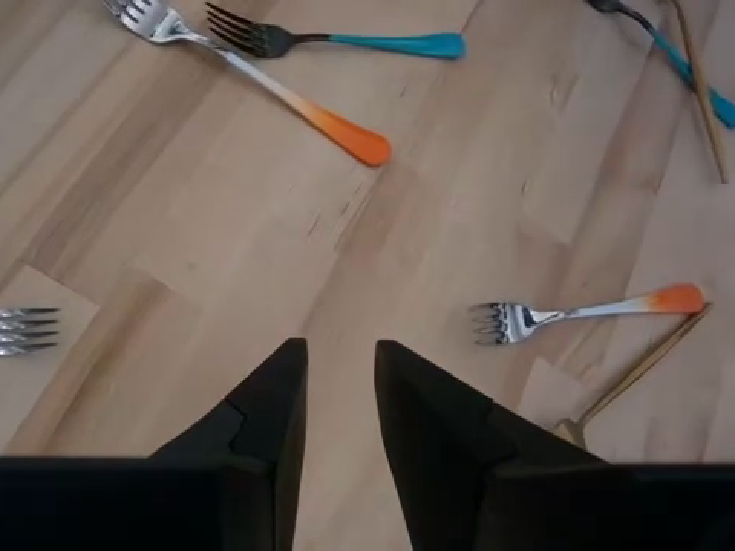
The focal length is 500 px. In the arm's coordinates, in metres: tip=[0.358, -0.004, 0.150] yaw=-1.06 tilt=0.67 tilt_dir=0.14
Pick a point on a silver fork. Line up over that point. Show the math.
Silver fork: pixel (509, 320)
Spot straight below the gripper: (241, 397)
Gap right in the picture ≈ 0.161 m
Gap up in the picture ≈ 0.046 m
Picture right, in the arm's axes = (cos(yaw), sin(yaw)) = (cos(-1.06), sin(-1.06)) = (0.489, -0.872)
Picture up, in the arm's axes = (-sin(yaw), cos(yaw)) = (0.872, 0.489)
Move = gap right × picture right + gap up × picture up = 0.161 × (0.489, -0.872) + 0.046 × (0.872, 0.489) = (0.119, -0.118) m
New position = tip + move = (0.358, -0.004) + (0.119, -0.118) = (0.477, -0.122) m
Distance to move = √(0.119² + (-0.118)²) = 0.168 m
Lined up before moving (within 0.02 m)? 0.168 ≥ 0.02, so no
